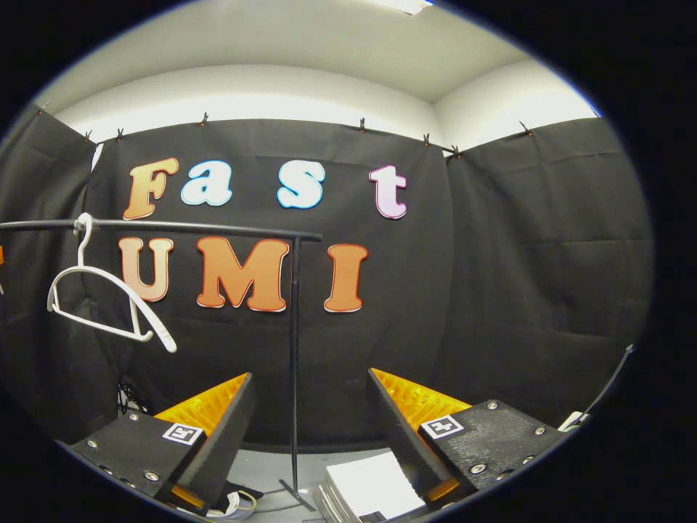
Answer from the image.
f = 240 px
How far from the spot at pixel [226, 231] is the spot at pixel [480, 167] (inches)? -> I get 51.1 inches.
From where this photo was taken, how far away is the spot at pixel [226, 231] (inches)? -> Close to 14.8 inches.
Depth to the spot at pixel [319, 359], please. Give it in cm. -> Its depth is about 93.4 centimeters.
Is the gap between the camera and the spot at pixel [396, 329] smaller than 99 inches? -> yes
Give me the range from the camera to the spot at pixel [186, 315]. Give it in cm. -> Around 78.7 centimeters.
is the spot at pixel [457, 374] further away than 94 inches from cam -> no
